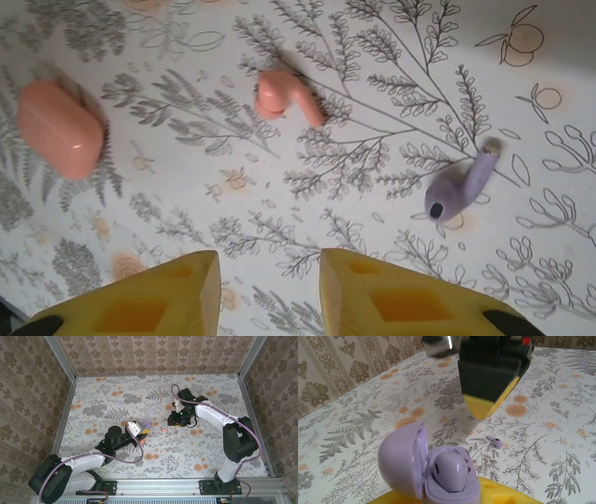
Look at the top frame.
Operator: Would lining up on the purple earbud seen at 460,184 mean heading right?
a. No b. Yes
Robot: b
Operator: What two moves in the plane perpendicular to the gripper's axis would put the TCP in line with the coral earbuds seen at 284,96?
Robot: Right 7 millimeters; up 9 millimeters
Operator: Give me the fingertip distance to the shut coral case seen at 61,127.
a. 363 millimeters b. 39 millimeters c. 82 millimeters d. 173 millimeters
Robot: d
